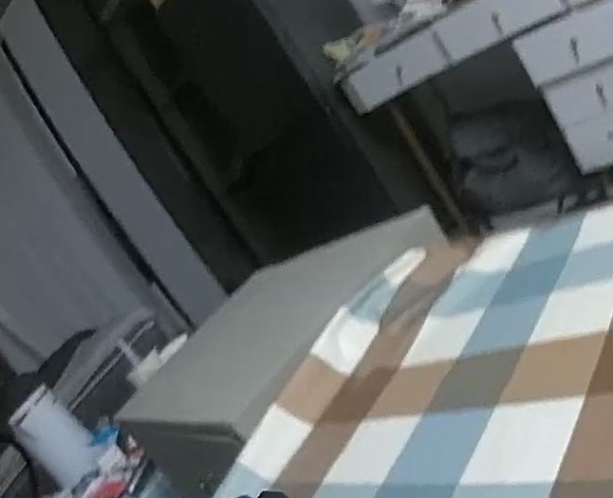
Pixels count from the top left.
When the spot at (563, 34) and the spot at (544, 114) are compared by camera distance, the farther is the spot at (544, 114).
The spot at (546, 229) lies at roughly 0.54 metres from the camera.
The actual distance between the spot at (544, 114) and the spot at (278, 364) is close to 1.62 metres.
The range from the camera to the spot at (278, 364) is 0.54 metres.
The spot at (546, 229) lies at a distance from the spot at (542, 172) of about 1.38 metres.
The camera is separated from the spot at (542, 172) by 1.79 metres.
